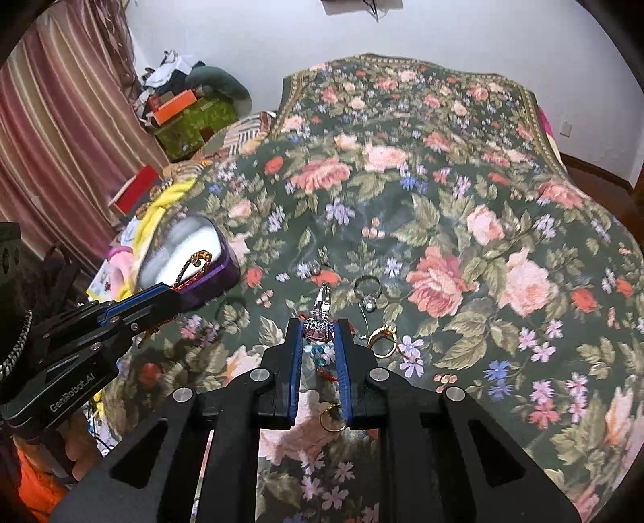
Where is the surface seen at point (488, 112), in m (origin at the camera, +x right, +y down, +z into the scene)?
(0.434, -0.381, 0.411)

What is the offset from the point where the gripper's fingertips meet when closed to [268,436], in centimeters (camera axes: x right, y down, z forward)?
(-3.0, 7.2, 0.0)

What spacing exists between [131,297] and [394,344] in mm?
180

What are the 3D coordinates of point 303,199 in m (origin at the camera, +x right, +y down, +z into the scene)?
(-0.010, -0.066, 0.239)

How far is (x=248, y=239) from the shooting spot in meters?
0.252

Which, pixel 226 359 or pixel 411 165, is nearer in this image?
pixel 226 359

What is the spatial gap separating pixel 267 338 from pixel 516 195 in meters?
0.254

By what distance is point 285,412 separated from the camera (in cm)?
6.5

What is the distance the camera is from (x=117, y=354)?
93mm

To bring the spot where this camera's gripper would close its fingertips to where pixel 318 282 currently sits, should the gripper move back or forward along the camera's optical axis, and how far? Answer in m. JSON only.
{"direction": "forward", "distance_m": 0.073}

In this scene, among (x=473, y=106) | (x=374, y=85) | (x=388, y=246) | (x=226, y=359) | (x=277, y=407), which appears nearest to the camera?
(x=277, y=407)

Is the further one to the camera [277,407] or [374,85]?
[374,85]

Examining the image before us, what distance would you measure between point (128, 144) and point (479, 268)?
77.45 inches

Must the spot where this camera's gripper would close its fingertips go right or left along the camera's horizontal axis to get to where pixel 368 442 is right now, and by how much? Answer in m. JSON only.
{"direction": "right", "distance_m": 0.031}

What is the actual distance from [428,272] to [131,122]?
198.2cm

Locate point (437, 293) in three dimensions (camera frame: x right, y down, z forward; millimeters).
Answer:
(91, 20, 166)

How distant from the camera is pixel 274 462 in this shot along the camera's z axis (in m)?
0.117

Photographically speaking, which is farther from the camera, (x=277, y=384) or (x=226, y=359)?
(x=226, y=359)

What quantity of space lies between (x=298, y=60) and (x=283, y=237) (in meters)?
1.495

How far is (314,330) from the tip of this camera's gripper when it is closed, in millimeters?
6

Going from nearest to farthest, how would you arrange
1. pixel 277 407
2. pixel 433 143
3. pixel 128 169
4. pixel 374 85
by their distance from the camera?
pixel 277 407
pixel 433 143
pixel 374 85
pixel 128 169

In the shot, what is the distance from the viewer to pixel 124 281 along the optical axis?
533 mm

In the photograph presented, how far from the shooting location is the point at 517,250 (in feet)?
0.455

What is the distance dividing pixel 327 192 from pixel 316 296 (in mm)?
99

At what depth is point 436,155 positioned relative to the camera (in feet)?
0.831

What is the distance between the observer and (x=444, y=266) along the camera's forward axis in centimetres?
17.4

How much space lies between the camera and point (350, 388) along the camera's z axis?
7.3 centimetres
